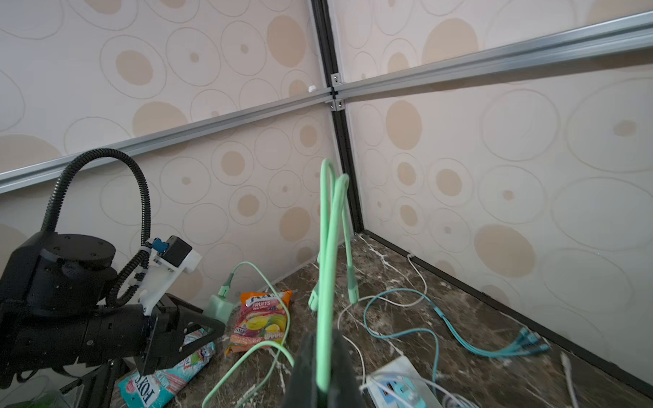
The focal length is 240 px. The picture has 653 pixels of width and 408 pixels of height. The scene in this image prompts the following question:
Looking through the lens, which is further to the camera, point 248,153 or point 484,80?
point 248,153

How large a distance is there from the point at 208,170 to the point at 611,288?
0.76m

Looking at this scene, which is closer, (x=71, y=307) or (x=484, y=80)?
(x=71, y=307)

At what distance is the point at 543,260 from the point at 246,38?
729mm

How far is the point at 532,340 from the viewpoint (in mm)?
410

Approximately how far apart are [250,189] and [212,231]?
13.9 cm

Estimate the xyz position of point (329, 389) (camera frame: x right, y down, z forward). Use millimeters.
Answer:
(1, 45, 63)

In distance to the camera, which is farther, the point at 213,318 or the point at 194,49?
the point at 194,49

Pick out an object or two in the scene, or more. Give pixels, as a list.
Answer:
- green cable [327, 290]

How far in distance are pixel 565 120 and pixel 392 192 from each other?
382 millimetres

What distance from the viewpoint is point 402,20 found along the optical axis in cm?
46.7

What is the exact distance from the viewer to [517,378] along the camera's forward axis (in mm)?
375

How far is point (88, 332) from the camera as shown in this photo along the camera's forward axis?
251 millimetres

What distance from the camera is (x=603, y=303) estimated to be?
1.229 ft

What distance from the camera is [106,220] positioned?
0.51 meters

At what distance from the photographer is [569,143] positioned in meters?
0.34

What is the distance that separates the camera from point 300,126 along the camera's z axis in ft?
2.25

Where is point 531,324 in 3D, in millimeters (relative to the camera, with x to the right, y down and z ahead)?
(380, 209, 454)
